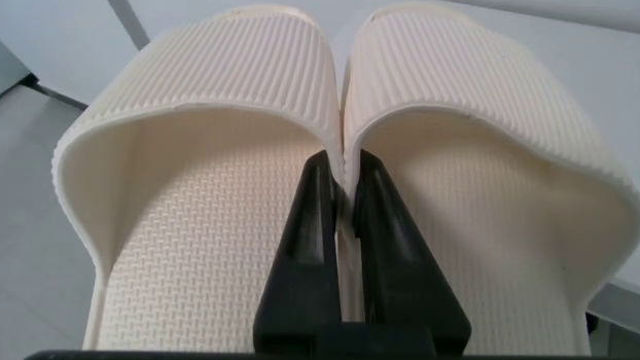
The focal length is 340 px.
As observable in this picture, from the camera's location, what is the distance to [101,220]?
0.697 ft

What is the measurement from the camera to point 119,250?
0.714 ft

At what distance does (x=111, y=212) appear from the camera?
22.0 cm

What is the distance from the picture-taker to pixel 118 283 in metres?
0.20

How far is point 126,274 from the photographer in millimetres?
193

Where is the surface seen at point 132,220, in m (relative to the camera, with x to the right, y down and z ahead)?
(-0.126, 0.027, 0.224)

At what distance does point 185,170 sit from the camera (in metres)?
0.22

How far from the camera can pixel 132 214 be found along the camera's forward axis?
22.5 centimetres

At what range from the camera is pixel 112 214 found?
222 mm

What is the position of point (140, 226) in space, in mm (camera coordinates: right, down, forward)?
(-115, 30, 213)

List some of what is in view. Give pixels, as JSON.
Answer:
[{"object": "cream slippers", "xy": [208, 231]}]
